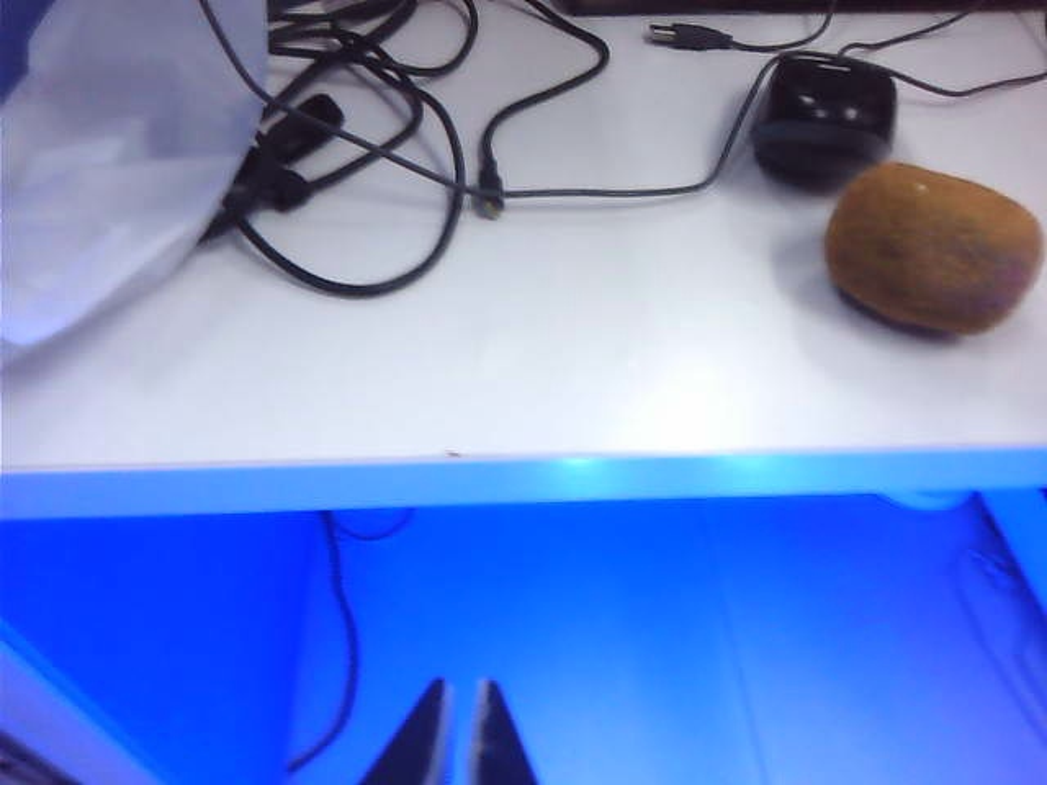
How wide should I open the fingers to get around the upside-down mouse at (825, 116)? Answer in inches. about 2.0 in
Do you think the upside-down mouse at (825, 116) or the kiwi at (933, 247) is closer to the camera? the kiwi
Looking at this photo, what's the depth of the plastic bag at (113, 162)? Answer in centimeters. about 26.2 cm
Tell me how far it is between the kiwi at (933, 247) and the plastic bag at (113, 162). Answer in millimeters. about 282 mm
